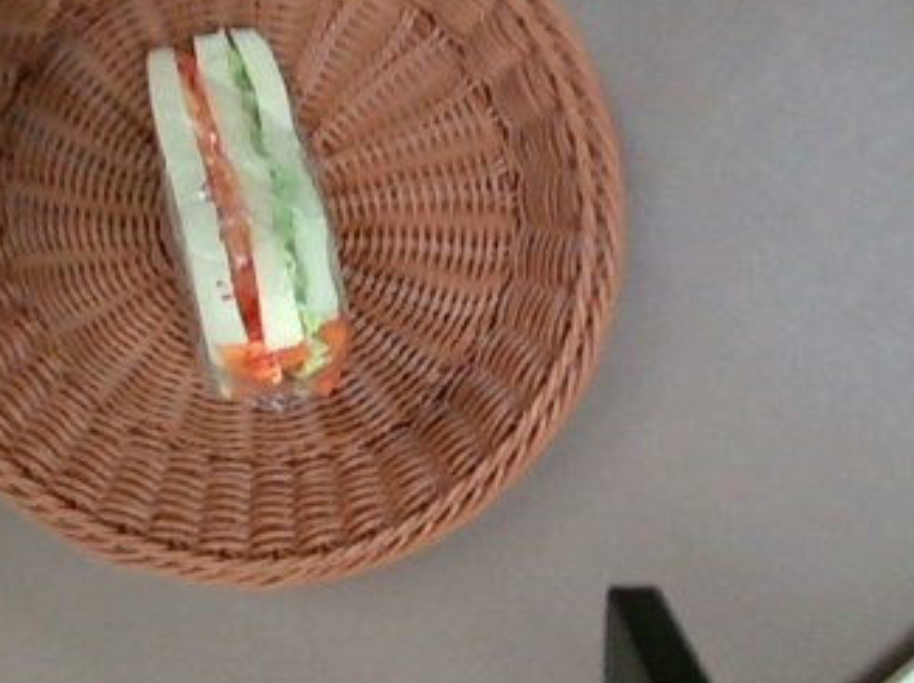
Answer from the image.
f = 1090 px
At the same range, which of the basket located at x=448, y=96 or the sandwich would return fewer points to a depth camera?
the sandwich
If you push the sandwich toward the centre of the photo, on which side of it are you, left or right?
left
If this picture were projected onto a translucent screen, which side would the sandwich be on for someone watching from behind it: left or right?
right
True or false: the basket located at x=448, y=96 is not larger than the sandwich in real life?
false
